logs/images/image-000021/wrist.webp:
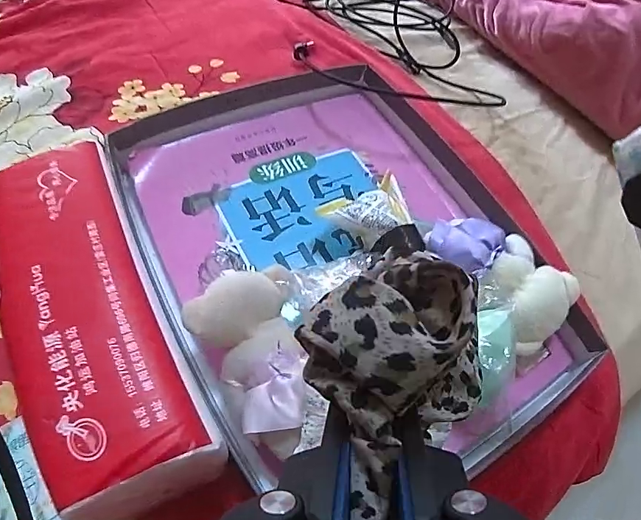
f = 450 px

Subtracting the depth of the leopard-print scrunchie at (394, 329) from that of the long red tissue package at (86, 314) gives 6.7 cm.
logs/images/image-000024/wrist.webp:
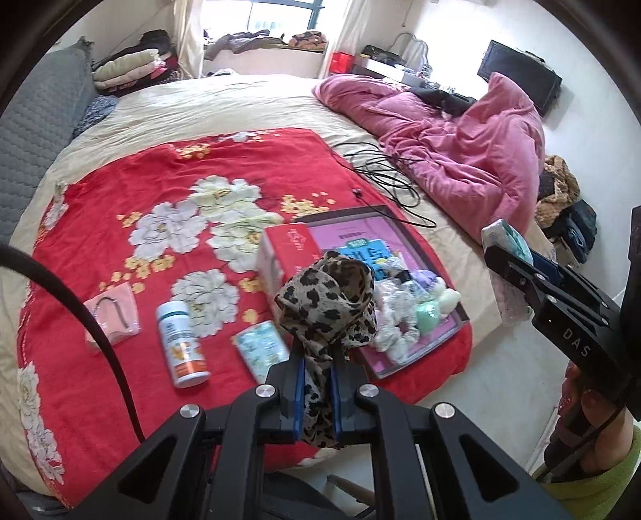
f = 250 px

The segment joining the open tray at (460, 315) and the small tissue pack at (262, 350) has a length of 35.4 cm.
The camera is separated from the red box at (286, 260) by 31.1 cm.
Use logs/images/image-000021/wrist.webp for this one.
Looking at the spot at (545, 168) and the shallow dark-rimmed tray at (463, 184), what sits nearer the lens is the shallow dark-rimmed tray at (463, 184).
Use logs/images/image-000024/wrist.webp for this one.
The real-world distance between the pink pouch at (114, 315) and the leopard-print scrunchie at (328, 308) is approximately 35.1 cm.
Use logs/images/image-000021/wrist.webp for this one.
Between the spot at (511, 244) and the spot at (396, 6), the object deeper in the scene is the spot at (396, 6).
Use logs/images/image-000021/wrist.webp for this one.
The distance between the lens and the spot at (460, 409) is 11.2 cm.
